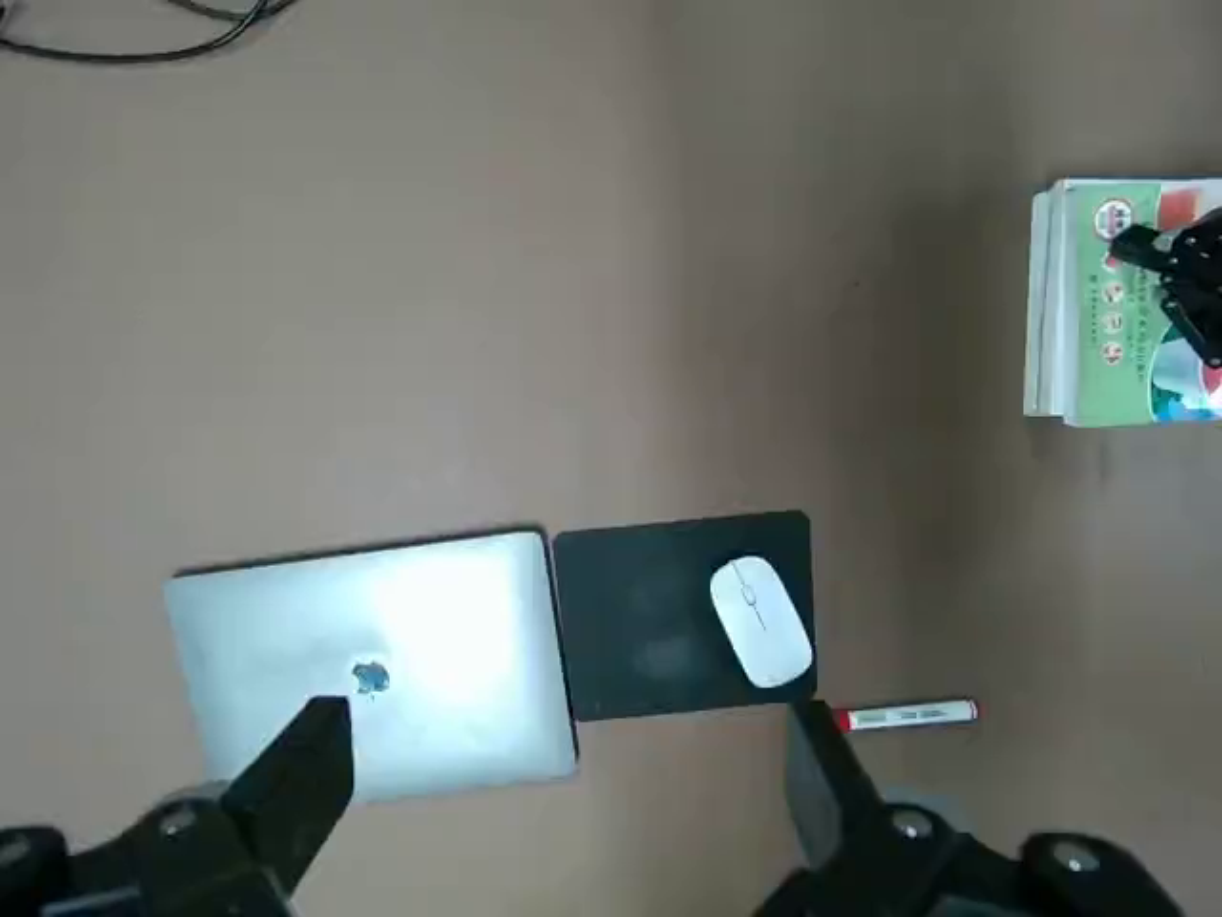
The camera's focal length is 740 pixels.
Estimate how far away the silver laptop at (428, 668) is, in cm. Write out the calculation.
True span ≈ 30.6 cm
Edge pixels: (191, 700), (560, 651)
Span in the image = sqrt((560 - 191)^2 + (700 - 651)^2) = 372 px
Distance = focal length * true span / span in the image = 740 * 30.6 / 372 = 60.9 cm
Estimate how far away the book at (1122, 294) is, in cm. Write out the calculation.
True span ≈ 17.7 cm
Edge pixels: (1122, 180), (1122, 425)
Span in the image = 425 - 180 = 245 px
Distance = focal length * true span / span in the image = 740 * 17.7 / 245 = 53.5 cm
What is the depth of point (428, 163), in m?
0.554
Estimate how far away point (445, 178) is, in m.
0.556
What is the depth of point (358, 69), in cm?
54.3
